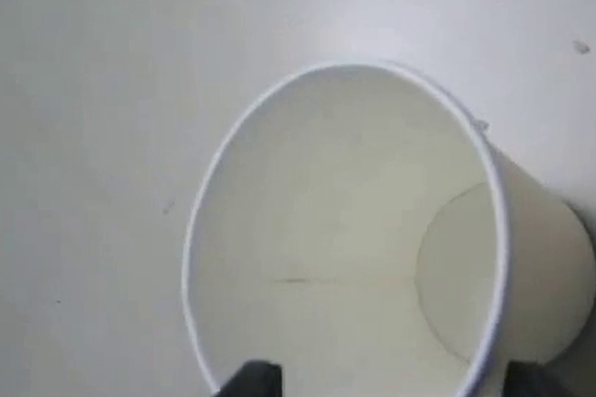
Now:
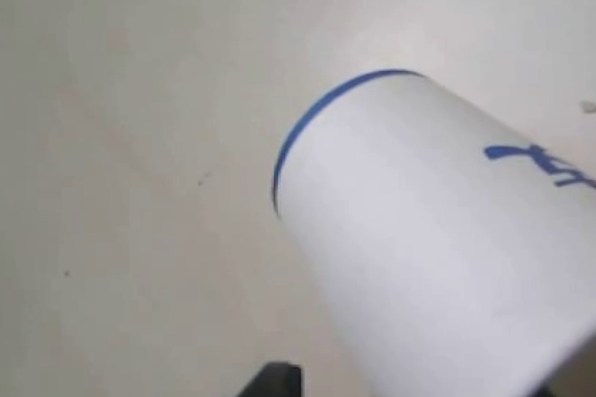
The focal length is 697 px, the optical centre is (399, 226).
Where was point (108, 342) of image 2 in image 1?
[93, 359]
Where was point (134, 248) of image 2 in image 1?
[106, 273]
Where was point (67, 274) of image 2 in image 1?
[50, 301]
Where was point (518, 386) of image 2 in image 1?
moved
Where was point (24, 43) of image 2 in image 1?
out of view
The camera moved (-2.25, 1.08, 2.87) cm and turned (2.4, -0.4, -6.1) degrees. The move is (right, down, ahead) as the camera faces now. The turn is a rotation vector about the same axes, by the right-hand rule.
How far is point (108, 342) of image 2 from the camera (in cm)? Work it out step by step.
In image 1: (93, 359)
Lens distortion: small
With the camera's turn undone = (93, 359) rotated by (-2.4, 0.4, 6.1) degrees = (82, 356)
Shift in x = 82 - 108 = -26 px
Pixels from centre = 82 - 399 = -317 px
Depth = (focal length * move right - pixels from centre * move ahead) / shift = (697 * (-2.25) - (-317) * 2.87) / (-26) = (-1568.25 - (-909.79)) / (-26) = -658.46 / (-26) = 25.3 cm
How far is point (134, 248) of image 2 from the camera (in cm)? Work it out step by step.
In image 1: (106, 273)
Lens distortion: small
With the camera's turn undone = (106, 273) rotated by (-2.4, 0.4, 6.1) degrees = (106, 271)
Shift in x = 106 - 134 = -28 px
Pixels from centre = 106 - 399 = -293 px
Depth = (focal length * move right - pixels from centre * move ahead) / shift = (697 * (-2.25) - (-293) * 2.87) / (-28) = (-1568.25 - (-840.91)) / (-28) = -727.34 / (-28) = 26.0 cm
